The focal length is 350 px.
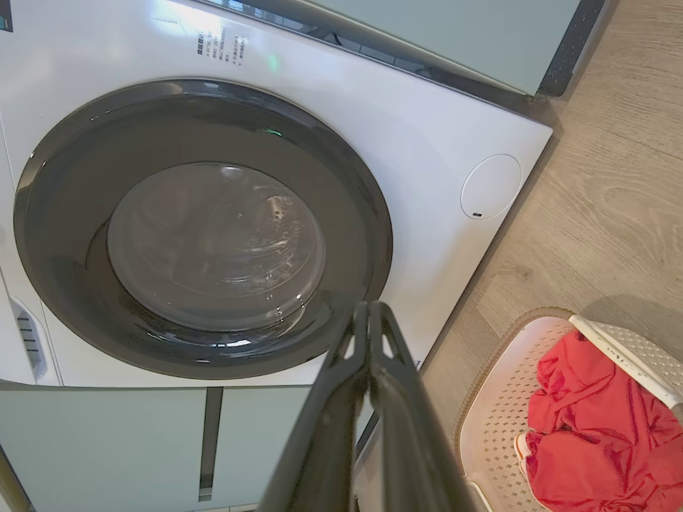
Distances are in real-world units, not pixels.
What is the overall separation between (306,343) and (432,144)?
0.392 meters

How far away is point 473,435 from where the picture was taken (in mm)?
483

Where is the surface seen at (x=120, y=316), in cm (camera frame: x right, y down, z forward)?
(-32.7, 8.9, 53.5)

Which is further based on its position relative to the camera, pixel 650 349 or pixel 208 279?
pixel 208 279

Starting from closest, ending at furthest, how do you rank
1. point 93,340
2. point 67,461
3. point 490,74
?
point 490,74 → point 93,340 → point 67,461

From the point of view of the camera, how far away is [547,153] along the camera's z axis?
569 millimetres

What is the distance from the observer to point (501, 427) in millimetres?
485

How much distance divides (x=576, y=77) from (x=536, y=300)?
36.8cm

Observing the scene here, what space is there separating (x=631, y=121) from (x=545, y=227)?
189 millimetres

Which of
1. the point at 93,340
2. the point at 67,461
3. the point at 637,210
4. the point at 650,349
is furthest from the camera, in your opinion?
the point at 67,461

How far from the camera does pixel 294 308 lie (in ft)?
1.995

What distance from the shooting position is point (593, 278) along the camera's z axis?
0.469 metres

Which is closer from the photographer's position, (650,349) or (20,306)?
(650,349)

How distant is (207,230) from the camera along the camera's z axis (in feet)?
1.710

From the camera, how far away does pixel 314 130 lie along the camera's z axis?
1.355ft

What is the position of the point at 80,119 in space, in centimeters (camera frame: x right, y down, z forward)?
(-27.5, -14.4, 37.6)

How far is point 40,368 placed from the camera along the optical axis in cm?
57.2

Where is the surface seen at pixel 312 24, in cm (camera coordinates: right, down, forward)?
(-3.4, -27.3, 40.9)

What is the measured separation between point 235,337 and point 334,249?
23.8 centimetres

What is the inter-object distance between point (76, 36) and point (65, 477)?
33.61 inches

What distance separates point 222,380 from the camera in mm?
684

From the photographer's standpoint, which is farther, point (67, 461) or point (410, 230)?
point (67, 461)

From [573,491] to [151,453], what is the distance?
2.590ft
